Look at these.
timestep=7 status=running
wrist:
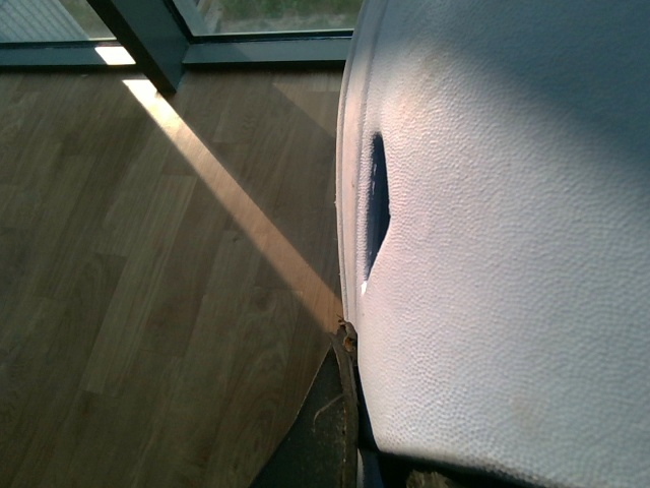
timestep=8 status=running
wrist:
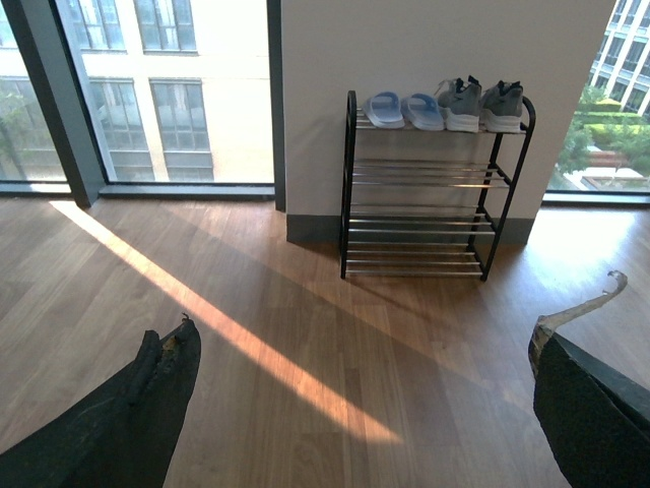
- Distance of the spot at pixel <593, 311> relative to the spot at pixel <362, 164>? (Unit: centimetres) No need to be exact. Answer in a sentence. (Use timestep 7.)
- The estimated distance from the spot at pixel <593, 311> to the spot at pixel <362, 164> is 5 centimetres.
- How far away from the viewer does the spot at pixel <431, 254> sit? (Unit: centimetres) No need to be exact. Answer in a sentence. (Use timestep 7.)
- Seen from the camera, the spot at pixel <431, 254> lies at a depth of 6 centimetres.
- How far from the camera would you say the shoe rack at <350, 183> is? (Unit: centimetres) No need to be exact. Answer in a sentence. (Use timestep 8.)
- The distance from the camera to the shoe rack at <350, 183> is 121 centimetres.
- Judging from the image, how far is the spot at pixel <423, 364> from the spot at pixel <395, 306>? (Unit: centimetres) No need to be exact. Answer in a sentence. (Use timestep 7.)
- Measured in 3D, the distance from the spot at pixel <423, 364> to the spot at pixel <395, 306> is 1 centimetre.
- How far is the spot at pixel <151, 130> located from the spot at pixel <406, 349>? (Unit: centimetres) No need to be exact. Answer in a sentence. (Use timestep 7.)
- Between the spot at pixel <151, 130> and the spot at pixel <406, 349>, the distance is 100 centimetres.
